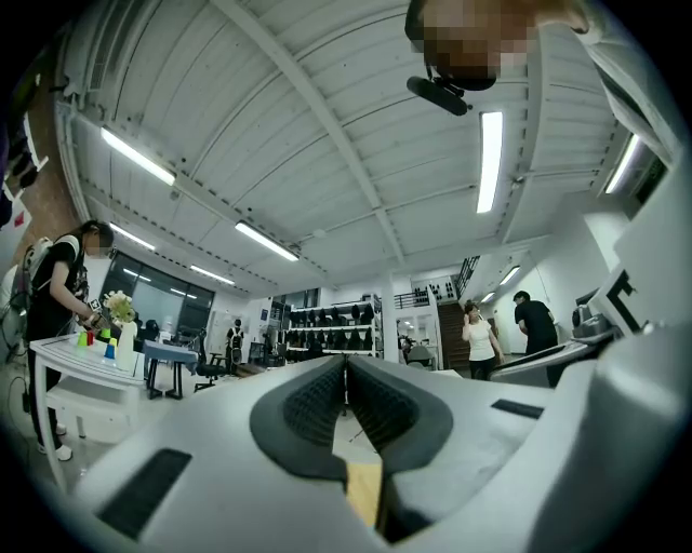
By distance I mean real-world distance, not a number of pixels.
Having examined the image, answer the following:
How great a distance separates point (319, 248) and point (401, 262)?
5.664 ft

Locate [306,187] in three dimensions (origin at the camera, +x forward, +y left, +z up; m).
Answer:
(1.919, 0.488, 1.152)

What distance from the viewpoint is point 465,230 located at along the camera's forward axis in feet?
8.252

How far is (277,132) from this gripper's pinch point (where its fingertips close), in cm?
201.8

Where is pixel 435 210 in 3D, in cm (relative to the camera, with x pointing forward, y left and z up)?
(218.0, -136.5, 100.8)

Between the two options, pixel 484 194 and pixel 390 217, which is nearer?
pixel 484 194

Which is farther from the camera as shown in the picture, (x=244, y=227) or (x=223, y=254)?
(x=223, y=254)

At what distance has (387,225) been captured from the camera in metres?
2.303

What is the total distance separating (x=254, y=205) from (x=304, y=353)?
8.036 ft

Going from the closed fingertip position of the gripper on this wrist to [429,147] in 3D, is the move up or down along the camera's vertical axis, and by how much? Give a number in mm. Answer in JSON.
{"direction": "up", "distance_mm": 1435}

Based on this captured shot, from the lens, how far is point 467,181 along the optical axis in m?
1.648

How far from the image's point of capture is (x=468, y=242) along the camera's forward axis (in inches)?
109.19

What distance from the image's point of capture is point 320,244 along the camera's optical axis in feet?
10.175

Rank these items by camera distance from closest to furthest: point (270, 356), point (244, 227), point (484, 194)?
point (484, 194) → point (244, 227) → point (270, 356)

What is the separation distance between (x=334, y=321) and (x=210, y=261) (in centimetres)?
350.4

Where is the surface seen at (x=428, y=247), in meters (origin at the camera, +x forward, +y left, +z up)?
(3.098, -1.719, 0.592)

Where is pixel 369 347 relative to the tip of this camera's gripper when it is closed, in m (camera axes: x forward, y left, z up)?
(2.480, -0.404, -1.129)

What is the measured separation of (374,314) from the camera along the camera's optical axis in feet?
9.269

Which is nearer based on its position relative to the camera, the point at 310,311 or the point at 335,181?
the point at 335,181

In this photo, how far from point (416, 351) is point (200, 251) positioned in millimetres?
5176

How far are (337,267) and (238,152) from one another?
3.025 meters

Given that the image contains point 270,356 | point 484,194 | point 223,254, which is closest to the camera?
point 484,194

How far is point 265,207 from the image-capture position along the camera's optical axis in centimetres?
220.5

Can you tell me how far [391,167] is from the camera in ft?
5.388

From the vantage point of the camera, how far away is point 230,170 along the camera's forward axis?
1.572m

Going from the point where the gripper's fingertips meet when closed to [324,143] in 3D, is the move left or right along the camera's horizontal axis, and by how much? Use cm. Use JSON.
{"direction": "left", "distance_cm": 21.0}

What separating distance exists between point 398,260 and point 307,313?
2263 mm
